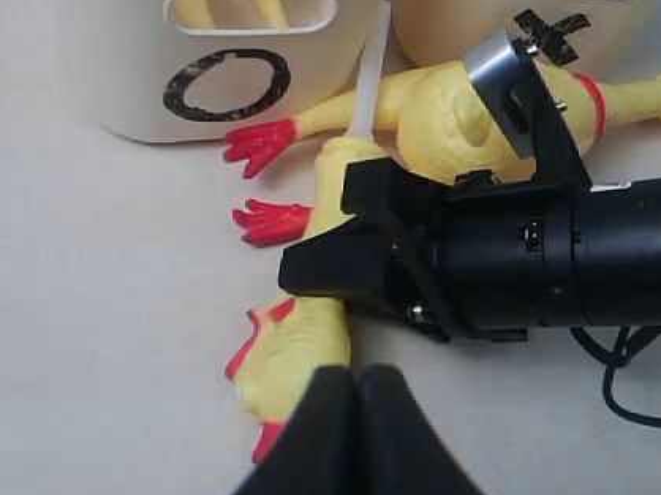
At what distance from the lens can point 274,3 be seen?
438mm

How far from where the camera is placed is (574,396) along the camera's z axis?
405mm

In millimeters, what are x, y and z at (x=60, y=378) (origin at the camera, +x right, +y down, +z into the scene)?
(-121, 59, 357)

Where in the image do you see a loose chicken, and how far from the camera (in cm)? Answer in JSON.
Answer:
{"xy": [448, 114], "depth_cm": 39.2}

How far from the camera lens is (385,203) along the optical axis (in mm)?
284

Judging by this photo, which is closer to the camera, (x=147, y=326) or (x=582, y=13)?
(x=147, y=326)

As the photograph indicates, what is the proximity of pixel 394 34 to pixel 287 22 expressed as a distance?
0.114 meters

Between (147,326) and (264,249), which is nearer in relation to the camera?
(147,326)

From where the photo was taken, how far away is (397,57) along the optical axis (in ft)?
1.704

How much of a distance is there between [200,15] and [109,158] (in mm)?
98

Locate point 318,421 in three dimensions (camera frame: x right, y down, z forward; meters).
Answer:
(-0.001, 0.021, 0.097)

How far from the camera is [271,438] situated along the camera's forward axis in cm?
34.4

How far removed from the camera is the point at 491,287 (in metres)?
0.303

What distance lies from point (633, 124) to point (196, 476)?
371 millimetres

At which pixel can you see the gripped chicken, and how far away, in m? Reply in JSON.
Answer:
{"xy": [298, 358], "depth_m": 0.341}

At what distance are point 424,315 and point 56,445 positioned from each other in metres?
0.167

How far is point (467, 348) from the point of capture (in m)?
0.407

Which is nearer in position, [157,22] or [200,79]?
[157,22]

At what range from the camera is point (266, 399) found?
340mm
